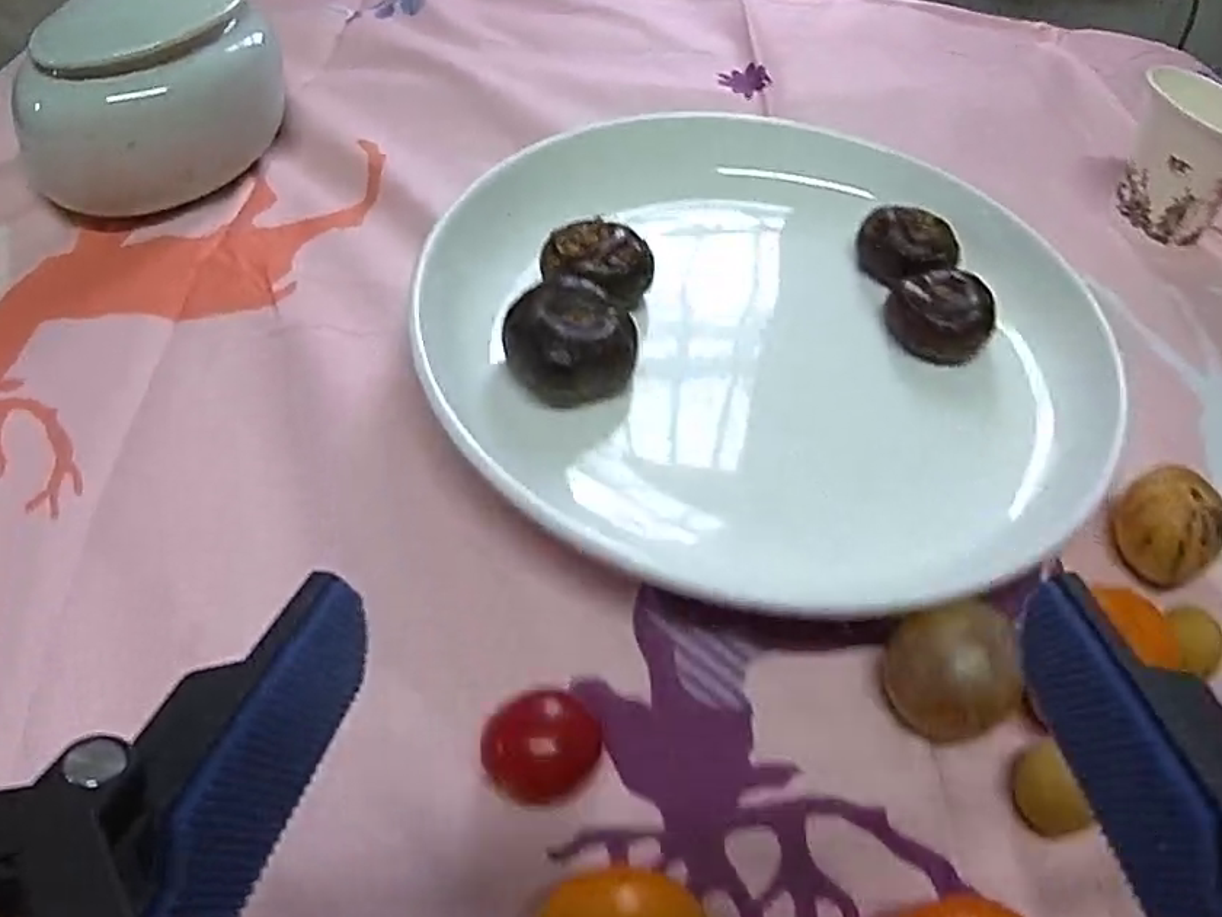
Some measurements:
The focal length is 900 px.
Suppose I flip the picture like a mirror. Where does the dark fruit @ (572, 345) land relative to the paper cup: left or right?
right
For a vector drawn from the dark fruit @ (572, 345) to the paper cup in image coordinates, does its horizontal component point left or right?
right
The left gripper takes the dark fruit @ (572, 345) and the right gripper takes the white bowl @ (152, 89), both held across their width. Which gripper is closed further, left arm or right arm?
left arm
Claim one: the dark fruit @ (572, 345) is bigger than the white bowl @ (152, 89). Claim two: the white bowl @ (152, 89) is bigger than the dark fruit @ (572, 345). Which claim is false, claim two or claim one?
claim one
